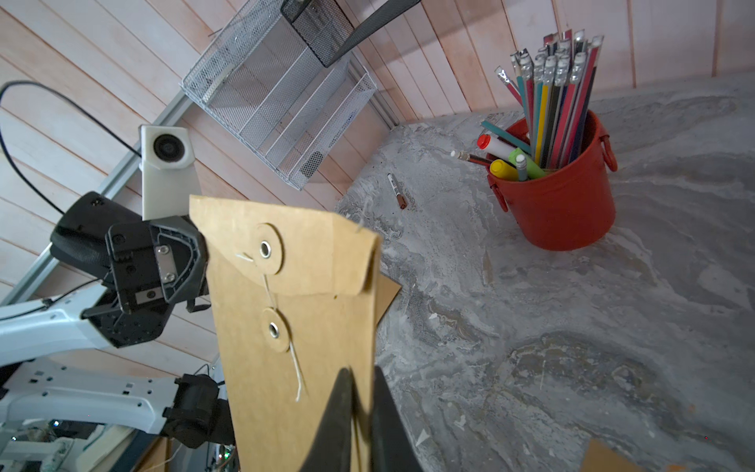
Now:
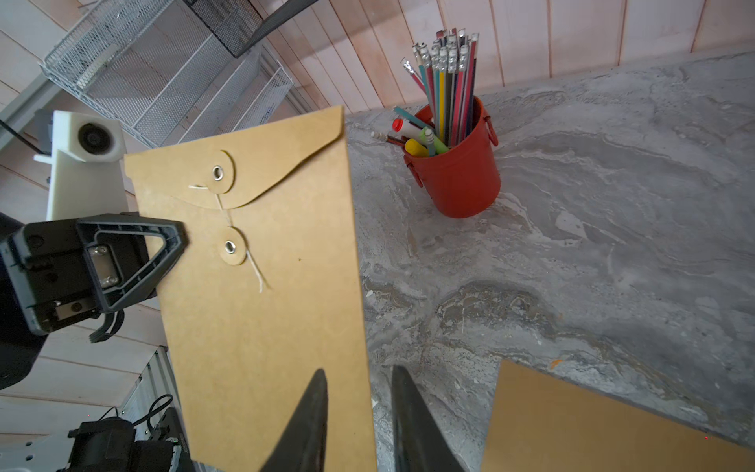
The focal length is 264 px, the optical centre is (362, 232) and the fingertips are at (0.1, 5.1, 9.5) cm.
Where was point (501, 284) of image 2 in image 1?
[602, 343]
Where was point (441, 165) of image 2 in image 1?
[534, 191]
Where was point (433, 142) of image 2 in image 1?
[525, 167]
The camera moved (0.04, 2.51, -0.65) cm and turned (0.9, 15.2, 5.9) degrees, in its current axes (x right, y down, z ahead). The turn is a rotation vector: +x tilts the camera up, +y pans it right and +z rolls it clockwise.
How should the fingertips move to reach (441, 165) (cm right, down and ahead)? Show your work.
In image 1: (534, 191)
Lens distortion: small, but non-square pixels can throw off triangulation
Estimated depth: about 29.5 cm
Right of the camera: about 8.9 cm
Down from the camera: about -7.1 cm
Offset = (right, down, depth) - fingertips = (8.9, -7.1, 29.5) - (0.1, 5.1, 9.5) = (8.8, -12.2, 20.0) cm
Is that point where the fingertips would close? no
